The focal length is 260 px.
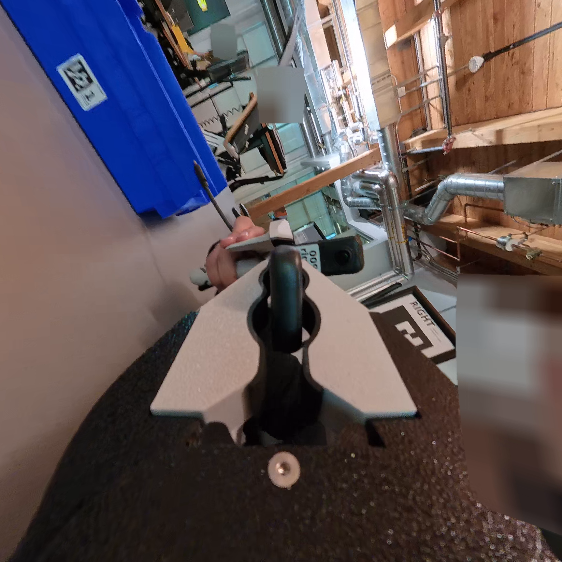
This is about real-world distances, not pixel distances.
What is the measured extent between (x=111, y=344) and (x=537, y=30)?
3597 mm

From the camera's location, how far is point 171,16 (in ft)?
11.64

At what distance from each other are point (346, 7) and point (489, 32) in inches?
58.81

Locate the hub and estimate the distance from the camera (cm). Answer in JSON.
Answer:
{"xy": [284, 301], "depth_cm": 10.0}

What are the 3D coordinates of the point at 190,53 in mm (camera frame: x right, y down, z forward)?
(-1446, -3651, 4430)

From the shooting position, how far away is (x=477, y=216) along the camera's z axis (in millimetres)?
3606

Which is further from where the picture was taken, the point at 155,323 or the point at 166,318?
the point at 166,318

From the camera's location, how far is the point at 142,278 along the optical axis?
28.3cm

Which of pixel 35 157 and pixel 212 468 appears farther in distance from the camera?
pixel 35 157

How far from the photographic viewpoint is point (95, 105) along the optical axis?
0.968 ft

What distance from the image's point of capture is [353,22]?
3018mm

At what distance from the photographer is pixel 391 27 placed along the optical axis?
3166 millimetres

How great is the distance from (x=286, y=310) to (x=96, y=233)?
230 mm

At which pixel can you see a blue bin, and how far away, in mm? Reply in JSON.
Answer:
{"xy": [108, 79], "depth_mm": 286}

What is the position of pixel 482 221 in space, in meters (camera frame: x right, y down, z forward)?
(2.766, -0.791, 3.575)

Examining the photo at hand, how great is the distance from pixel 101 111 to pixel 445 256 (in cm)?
470.4

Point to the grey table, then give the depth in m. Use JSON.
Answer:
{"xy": [40, 281], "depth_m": 0.171}

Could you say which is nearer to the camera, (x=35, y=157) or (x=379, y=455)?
(x=379, y=455)

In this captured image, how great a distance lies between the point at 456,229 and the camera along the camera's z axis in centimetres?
341.2

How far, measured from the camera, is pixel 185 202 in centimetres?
32.7

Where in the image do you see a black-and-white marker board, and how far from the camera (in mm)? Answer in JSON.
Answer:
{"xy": [413, 329], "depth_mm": 745}
